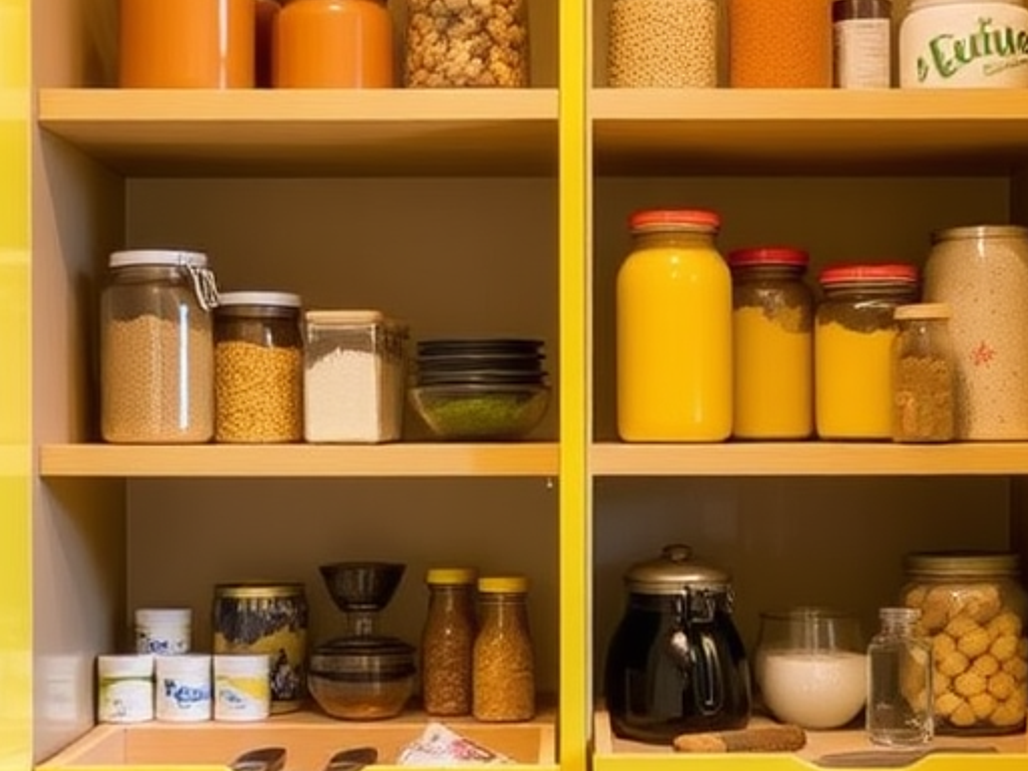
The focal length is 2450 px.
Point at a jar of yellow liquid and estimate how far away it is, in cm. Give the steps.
Pixel: (671, 330)
Endpoints: (671, 436), (675, 213)
Size in pixels = √((675 - 671)² + (436 - 213)²) = 223 px
Actual size ≈ 20.3 cm
Depth = focal length · actual size / size in pixels = 2450 · 20.3 / 223 = 223.0 cm
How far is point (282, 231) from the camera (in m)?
2.477
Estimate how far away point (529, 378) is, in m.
2.251
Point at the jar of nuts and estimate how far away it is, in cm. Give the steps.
Pixel: (972, 641)
Endpoints: (958, 553), (990, 739)
Size in pixels = √((990 - 958)² + (739 - 553)²) = 189 px
Actual size ≈ 17.6 cm
Depth = focal length · actual size / size in pixels = 2450 · 17.6 / 189 = 228.1 cm
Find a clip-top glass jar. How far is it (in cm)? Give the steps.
Pixel: (157, 348)
Endpoints: (157, 251), (157, 440)
Size in pixels = 440 - 251 = 189 px
Actual size ≈ 17.0 cm
Depth = focal length · actual size / size in pixels = 2450 · 17.0 / 189 = 220.4 cm
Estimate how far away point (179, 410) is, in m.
2.218
